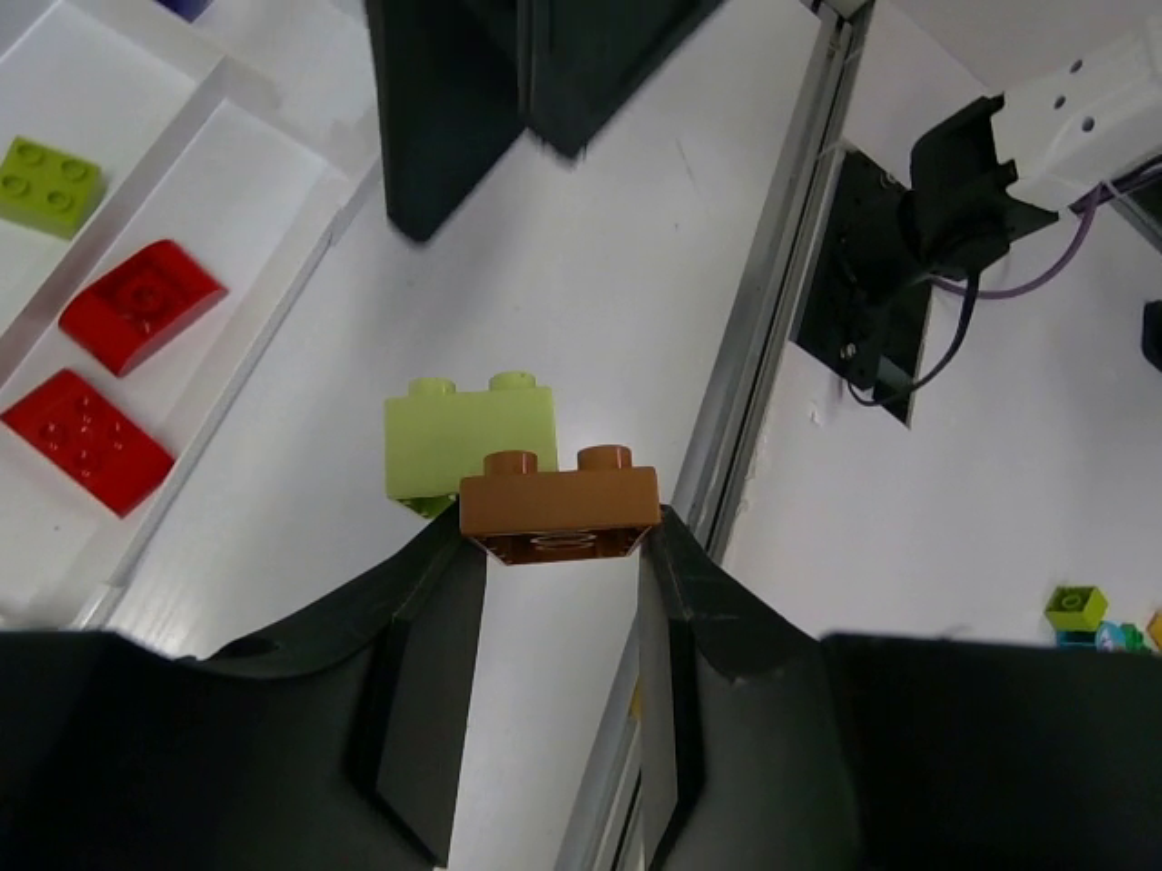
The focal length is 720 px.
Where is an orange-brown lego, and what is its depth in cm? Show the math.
Pixel: (531, 516)
Opposite edges: (462, 511), (657, 498)
Span in the image = √((657 - 462)² + (511 - 498)²) = 195 px
True span ≈ 3.1 cm
Distance from the camera = focal length · true span / span in the image = 720 · 3.1 / 195 = 11.4 cm
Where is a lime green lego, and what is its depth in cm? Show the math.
Pixel: (49, 189)
Opposite edges: (34, 228), (61, 152)
Span in the image = √((61 - 34)² + (228 - 152)²) = 81 px
True span ≈ 3.5 cm
Distance from the camera = focal length · true span / span in the image = 720 · 3.5 / 81 = 31.1 cm
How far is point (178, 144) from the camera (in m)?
0.342
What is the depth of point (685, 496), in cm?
44.4
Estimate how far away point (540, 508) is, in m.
0.113
